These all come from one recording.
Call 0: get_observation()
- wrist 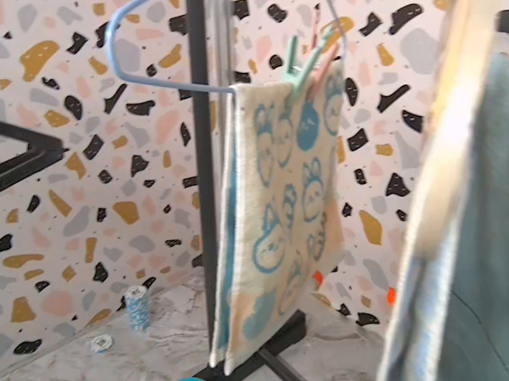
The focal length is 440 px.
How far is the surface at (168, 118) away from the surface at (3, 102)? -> About 301 mm.
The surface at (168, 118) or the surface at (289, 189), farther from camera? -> The surface at (168, 118).
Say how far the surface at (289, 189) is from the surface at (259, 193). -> About 55 mm.
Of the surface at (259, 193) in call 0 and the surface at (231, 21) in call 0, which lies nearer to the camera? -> The surface at (259, 193) in call 0.
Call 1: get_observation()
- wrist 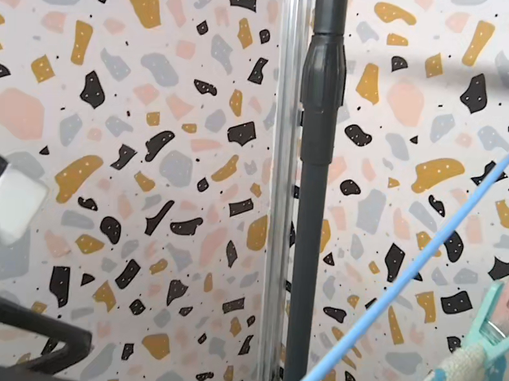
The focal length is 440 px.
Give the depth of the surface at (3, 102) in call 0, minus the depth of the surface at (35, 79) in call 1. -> 167 mm.
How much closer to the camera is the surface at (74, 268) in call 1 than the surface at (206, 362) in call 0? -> 131 mm.
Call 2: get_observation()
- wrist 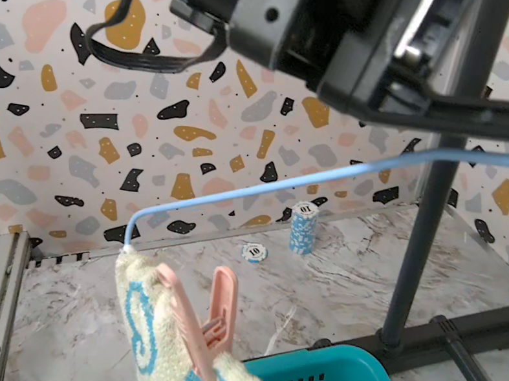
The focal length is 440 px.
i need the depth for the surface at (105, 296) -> About 592 mm.
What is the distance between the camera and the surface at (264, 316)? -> About 583 mm.
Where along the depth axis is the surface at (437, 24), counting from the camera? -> About 102 mm.
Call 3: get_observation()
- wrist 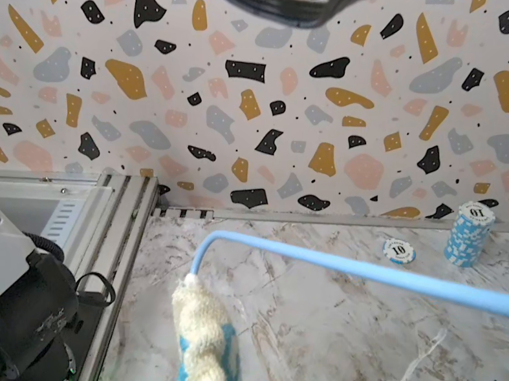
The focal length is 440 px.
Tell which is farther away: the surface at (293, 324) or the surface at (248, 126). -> The surface at (248, 126).
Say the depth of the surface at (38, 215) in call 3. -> About 601 mm.
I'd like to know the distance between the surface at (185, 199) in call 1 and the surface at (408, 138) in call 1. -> About 347 mm.
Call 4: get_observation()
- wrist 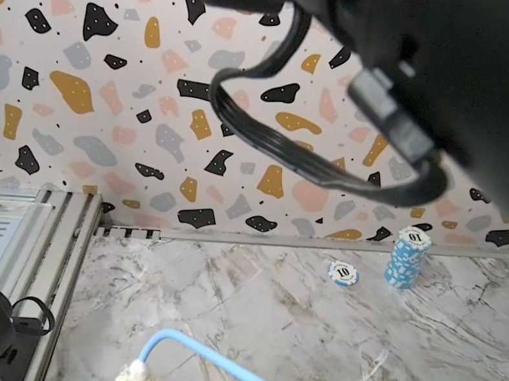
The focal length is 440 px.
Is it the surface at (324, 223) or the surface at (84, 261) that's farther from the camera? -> The surface at (324, 223).
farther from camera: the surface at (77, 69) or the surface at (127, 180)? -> The surface at (127, 180).
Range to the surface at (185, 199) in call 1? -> About 697 mm.
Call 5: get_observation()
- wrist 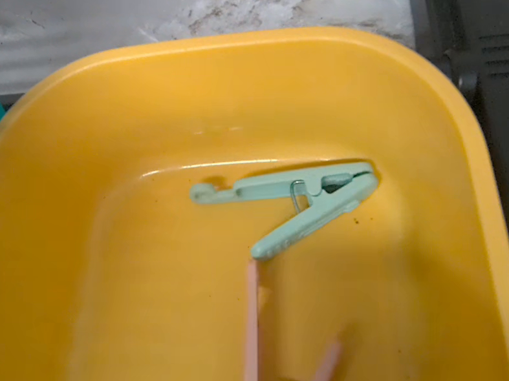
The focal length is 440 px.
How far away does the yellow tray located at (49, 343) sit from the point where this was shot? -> About 166 mm.
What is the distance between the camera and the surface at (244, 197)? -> About 190 mm.
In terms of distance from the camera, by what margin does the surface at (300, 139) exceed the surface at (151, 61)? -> About 29 mm.
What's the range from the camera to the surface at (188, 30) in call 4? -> About 523 mm.
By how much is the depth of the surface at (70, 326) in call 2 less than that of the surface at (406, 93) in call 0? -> 105 mm.
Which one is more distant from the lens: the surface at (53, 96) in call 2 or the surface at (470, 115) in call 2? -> The surface at (53, 96) in call 2.
